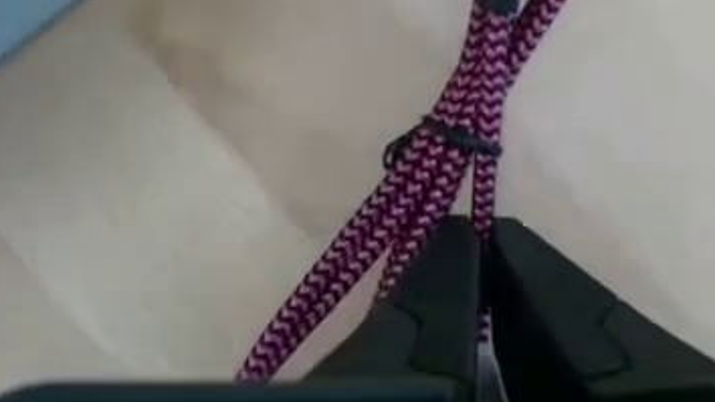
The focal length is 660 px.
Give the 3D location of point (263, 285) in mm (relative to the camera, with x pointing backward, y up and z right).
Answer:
(-140, -17, -19)

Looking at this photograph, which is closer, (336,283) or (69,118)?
(336,283)

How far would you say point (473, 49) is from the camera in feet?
0.351

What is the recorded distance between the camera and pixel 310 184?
0.141 meters

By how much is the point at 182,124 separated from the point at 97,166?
0.063 ft

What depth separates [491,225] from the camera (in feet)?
0.336

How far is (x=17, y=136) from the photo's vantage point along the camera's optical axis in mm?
143

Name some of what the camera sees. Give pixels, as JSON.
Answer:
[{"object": "pink braided USB cable", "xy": [477, 110]}]

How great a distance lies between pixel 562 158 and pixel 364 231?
0.164ft

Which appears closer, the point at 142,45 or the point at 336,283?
the point at 336,283

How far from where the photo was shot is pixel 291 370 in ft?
0.449

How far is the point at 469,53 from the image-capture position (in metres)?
0.108

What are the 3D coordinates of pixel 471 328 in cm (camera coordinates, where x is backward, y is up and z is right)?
(-7.0, -1.3, 1.2)

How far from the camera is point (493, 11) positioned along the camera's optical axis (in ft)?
0.339

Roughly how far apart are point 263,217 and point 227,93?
2.7cm

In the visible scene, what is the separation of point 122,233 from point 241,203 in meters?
0.025

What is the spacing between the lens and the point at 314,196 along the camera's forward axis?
0.461ft
